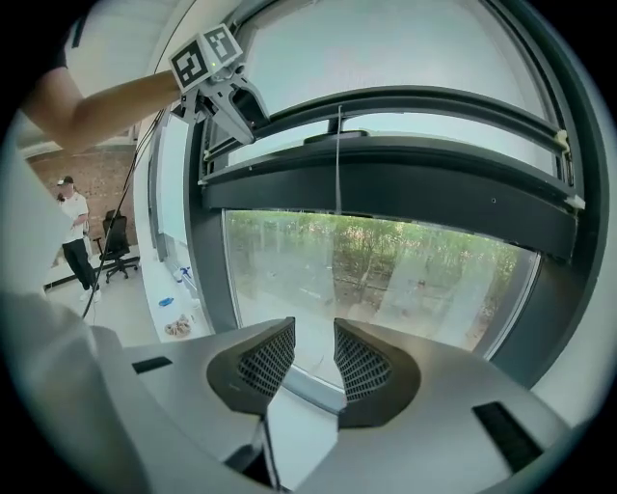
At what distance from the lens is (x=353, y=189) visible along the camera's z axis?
185 millimetres

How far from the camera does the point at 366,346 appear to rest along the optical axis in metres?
0.07

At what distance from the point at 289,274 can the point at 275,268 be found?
0.06 metres

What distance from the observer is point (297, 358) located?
1.559 feet

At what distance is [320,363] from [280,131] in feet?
2.14

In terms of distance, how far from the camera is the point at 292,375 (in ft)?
1.45

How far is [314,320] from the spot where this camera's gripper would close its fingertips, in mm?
342

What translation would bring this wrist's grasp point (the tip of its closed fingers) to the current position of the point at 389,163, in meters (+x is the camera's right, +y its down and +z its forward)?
(0.104, -0.157, 0.045)

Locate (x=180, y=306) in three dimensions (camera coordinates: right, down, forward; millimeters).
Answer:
(-761, 343, 641)

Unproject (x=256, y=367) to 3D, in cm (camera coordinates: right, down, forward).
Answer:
(-3.3, 7.2, 7.0)

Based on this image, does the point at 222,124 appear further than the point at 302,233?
No

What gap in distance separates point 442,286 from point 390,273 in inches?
4.36

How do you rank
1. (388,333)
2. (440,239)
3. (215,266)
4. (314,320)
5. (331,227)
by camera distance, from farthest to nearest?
1. (215,266)
2. (314,320)
3. (331,227)
4. (440,239)
5. (388,333)

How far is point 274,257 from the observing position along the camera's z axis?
0.42 meters

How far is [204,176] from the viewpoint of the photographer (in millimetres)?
359

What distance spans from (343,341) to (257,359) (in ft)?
0.18

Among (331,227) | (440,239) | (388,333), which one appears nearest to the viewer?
(388,333)

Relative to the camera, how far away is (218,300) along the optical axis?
515 millimetres

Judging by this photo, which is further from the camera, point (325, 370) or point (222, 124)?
point (325, 370)

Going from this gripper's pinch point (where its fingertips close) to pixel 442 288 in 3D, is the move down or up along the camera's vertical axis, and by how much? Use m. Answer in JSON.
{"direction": "down", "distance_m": 0.028}

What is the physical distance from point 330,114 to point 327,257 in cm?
27.9

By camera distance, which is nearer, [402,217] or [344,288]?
[402,217]

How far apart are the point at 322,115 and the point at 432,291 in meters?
0.38

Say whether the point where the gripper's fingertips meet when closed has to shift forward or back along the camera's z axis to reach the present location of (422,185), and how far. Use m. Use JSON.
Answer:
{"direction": "forward", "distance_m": 0.035}

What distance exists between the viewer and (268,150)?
1.056 feet

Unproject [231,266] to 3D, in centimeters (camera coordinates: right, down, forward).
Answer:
(-32.5, 7.9, 54.7)

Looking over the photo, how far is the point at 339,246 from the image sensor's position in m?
0.32
